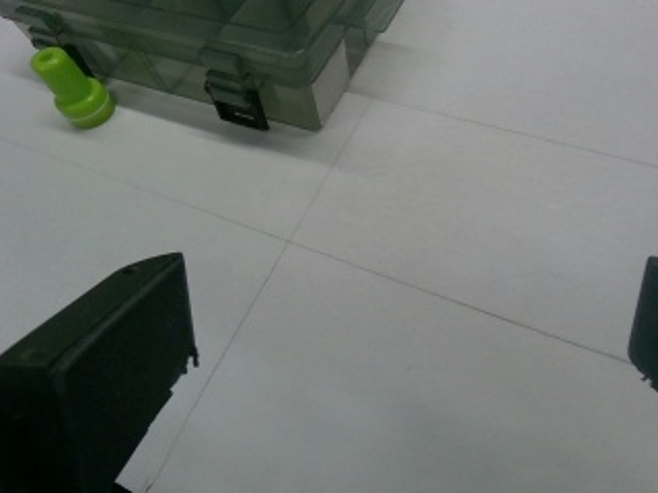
Q: The surface at x=227, y=358 is how far from the camera?
Options: 12.2 cm | 8.2 cm | 5.5 cm | 18.0 cm
A: 18.0 cm
Q: Looking from the camera, how much further away is the surface at x=134, y=128 than the surface at x=451, y=187?
Options: 5.3 cm | 1.1 cm | 2.4 cm
A: 5.3 cm
Q: What's the camera's distance to the surface at x=52, y=274?
Options: 10.2 cm | 4.8 cm | 45.3 cm | 21.5 cm
A: 21.5 cm
